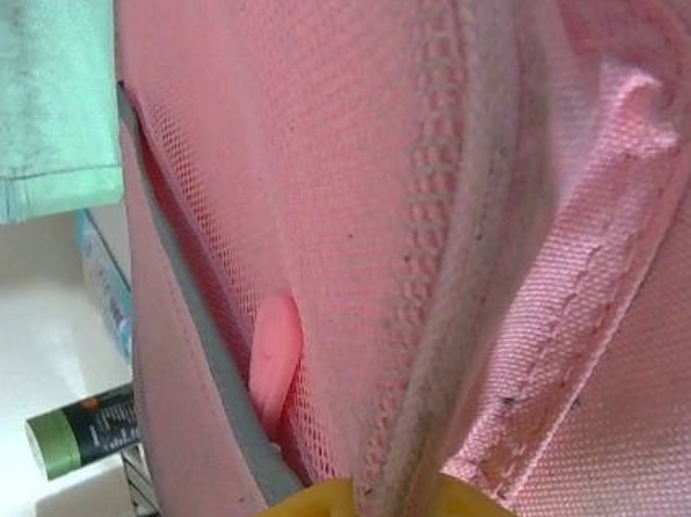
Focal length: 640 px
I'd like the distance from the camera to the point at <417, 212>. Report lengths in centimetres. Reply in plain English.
The point at <417, 212> is at a depth of 7.3 cm.

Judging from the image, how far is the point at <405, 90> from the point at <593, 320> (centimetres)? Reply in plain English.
The distance from the point at <405, 90> to the point at <593, 320> is 6.0 cm.

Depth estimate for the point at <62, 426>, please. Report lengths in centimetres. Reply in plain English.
The depth of the point at <62, 426> is 47.9 cm.

